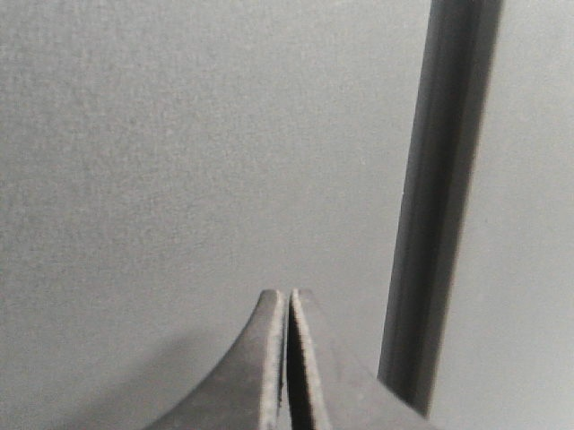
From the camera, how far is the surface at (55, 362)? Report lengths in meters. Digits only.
0.134
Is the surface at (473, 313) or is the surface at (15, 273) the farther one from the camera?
surface at (473, 313)
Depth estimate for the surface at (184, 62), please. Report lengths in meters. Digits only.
0.136
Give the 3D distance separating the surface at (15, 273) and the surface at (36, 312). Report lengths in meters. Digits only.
0.013
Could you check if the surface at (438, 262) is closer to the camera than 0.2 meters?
no
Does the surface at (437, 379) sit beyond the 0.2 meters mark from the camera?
yes
